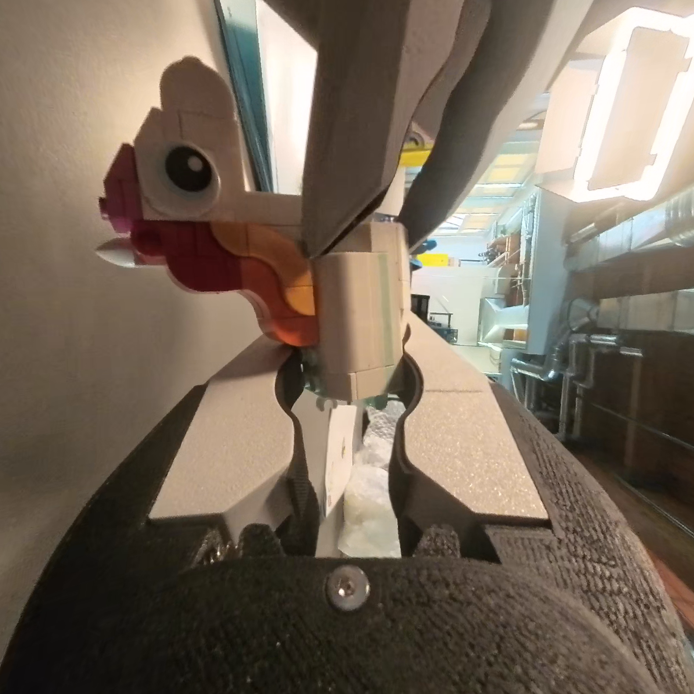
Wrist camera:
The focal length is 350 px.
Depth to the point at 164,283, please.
Roughly 5.3 inches.
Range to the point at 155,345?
It's roughly 5.2 inches from the lens.
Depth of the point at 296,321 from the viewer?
3.7 inches or so.
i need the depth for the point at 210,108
3.0 inches from the camera.
